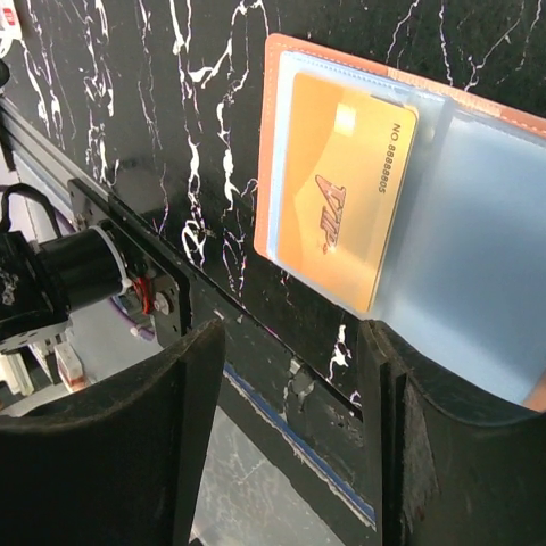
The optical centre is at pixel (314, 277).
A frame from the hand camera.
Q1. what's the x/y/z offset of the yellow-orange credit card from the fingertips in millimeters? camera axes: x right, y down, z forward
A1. (21, -66, 12)

